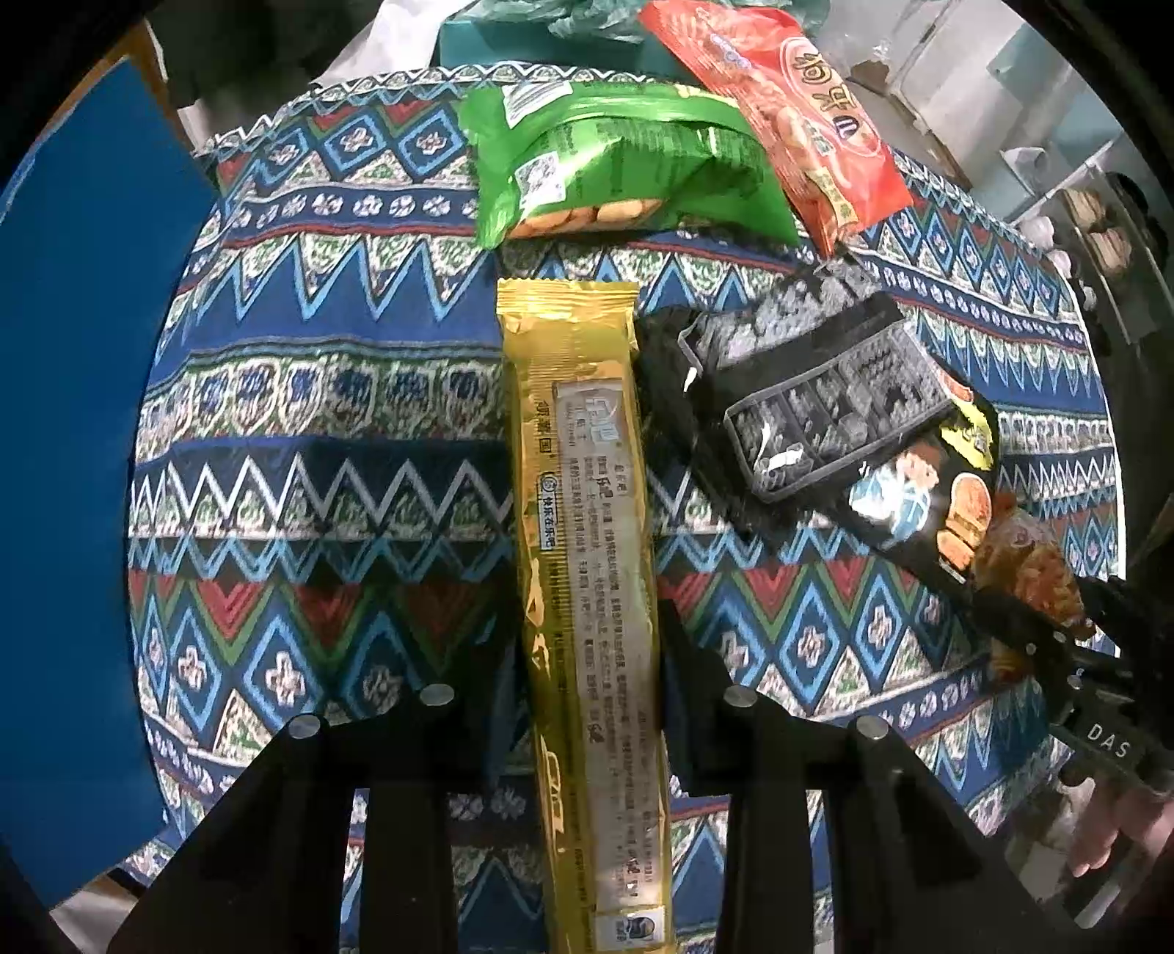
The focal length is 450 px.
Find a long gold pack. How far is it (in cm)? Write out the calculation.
Pixel: (580, 514)
Edges: (523, 621), (657, 612)
Size in pixels = sqrt((657 - 523)^2 + (621 - 612)^2) = 134 px
Real size ≈ 3.0 cm
Distance from the camera = focal length * real size / size in pixels = 450 * 3.0 / 134 = 10.1 cm
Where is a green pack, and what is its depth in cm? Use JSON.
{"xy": [624, 169], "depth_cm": 10.6}
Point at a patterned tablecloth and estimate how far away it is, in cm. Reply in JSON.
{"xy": [309, 382], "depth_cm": 11.6}
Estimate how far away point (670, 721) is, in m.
0.085
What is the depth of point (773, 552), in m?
0.143
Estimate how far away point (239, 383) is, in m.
0.108
